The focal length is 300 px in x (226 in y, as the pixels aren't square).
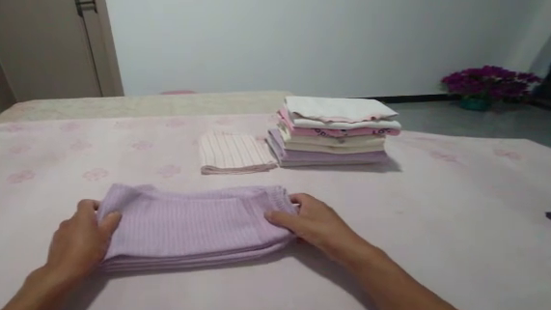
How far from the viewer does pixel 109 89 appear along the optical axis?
189.3 centimetres

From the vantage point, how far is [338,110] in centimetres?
62.0

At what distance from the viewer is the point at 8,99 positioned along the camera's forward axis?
1716 mm

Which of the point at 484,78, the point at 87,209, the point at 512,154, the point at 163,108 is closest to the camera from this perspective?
the point at 87,209

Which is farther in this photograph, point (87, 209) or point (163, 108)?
point (163, 108)

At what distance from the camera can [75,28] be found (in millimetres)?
1598

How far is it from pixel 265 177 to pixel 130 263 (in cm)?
31.0

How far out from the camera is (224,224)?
439 mm

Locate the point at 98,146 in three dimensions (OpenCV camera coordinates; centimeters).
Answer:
(-42.3, -2.2, 65.5)

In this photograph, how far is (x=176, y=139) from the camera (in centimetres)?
72.4

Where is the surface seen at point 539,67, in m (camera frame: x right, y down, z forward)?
(1.785, -0.835, 2.509)

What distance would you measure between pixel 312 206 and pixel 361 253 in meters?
0.089

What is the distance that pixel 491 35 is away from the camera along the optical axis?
2224mm

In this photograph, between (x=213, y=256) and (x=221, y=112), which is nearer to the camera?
(x=213, y=256)

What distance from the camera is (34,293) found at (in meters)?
0.267

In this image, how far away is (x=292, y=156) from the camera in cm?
63.1

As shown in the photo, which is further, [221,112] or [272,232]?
[221,112]

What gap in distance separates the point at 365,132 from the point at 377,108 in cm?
8.0

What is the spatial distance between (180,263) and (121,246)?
80 mm

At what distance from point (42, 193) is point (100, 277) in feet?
0.876

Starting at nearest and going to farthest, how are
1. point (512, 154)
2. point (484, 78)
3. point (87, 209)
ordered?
point (87, 209)
point (512, 154)
point (484, 78)

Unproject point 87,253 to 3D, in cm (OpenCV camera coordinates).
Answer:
(-21.3, 15.1, 32.5)

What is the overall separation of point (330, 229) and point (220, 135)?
1.269 feet
